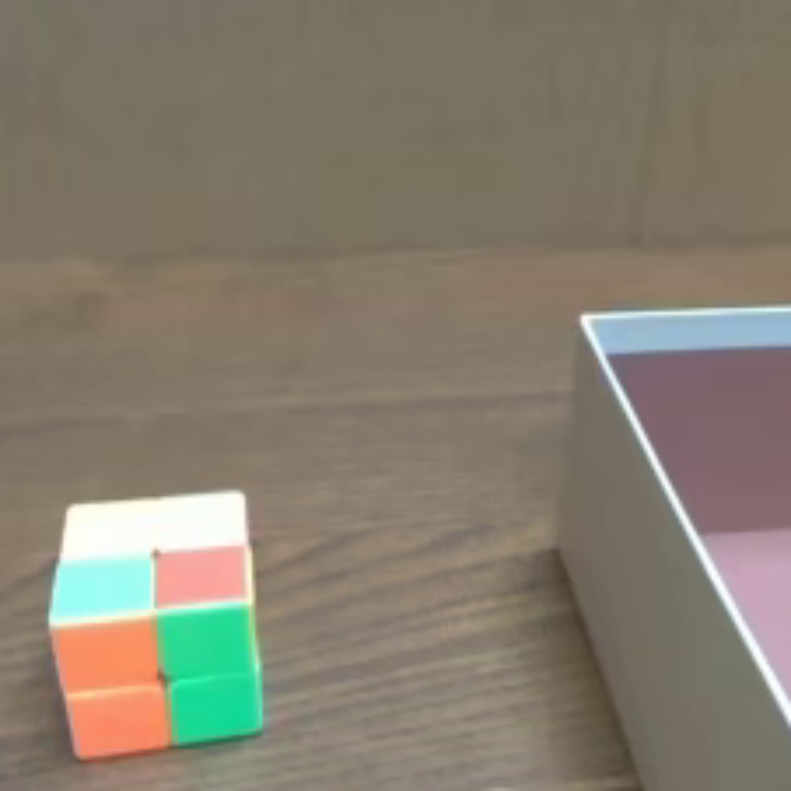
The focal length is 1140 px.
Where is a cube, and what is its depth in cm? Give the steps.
Pixel: (159, 663)
Opposite edges: (142, 502), (163, 746)
Apparent size = sqrt((163 - 142)^2 + (746 - 502)^2) = 245 px
True size: about 6.7 cm
Distance from the camera = focal length * true size / apparent size = 1140 * 6.7 / 245 = 31.2 cm
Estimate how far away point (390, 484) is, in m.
0.429
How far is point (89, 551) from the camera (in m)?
0.302
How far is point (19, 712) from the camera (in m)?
0.319
